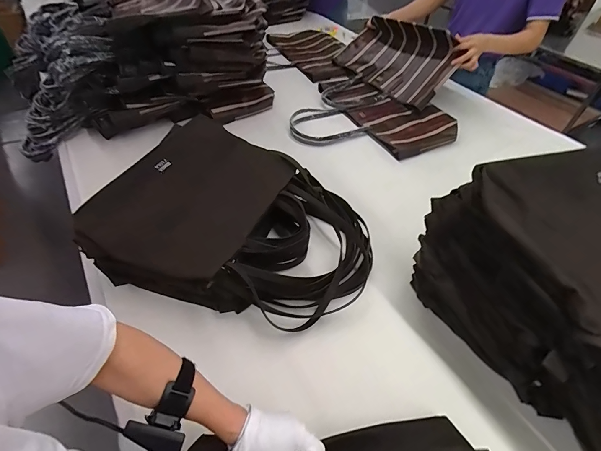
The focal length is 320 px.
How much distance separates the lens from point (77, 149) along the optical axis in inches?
36.51

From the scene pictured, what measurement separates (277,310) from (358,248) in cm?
22.0

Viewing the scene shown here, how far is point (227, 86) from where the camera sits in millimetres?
998

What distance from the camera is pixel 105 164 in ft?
3.263

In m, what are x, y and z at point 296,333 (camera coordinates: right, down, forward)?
(-0.007, 0.199, 0.591)

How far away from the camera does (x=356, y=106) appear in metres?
1.144

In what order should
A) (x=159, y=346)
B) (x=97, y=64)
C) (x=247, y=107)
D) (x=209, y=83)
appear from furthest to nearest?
(x=247, y=107), (x=209, y=83), (x=97, y=64), (x=159, y=346)

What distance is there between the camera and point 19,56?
1.176 m

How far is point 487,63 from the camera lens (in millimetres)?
1239

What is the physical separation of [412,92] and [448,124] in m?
0.199

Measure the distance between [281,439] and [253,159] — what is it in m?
0.546

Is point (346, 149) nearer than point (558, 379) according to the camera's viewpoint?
No

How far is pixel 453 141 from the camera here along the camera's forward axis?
39.38 inches

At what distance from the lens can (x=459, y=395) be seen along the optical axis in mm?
648

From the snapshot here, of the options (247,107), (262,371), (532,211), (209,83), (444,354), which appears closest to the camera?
(532,211)

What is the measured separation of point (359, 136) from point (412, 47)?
0.469 m

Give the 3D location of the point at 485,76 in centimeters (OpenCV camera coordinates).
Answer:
(73.2, -58.8, 126.6)

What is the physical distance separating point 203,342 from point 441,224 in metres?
0.473

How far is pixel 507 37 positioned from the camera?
1054 millimetres

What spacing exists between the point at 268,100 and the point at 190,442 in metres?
0.996

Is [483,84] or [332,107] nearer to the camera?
[332,107]

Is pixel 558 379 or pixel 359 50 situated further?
pixel 359 50

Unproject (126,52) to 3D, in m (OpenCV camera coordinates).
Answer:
(-0.466, -0.465, 0.861)
